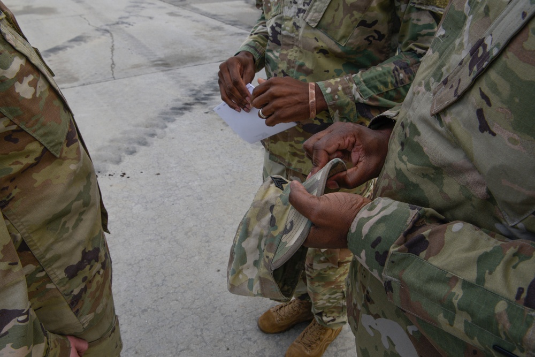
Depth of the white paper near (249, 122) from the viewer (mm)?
1478 mm
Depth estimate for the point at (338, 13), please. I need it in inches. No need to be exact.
53 in
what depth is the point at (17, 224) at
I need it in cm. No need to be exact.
108 cm
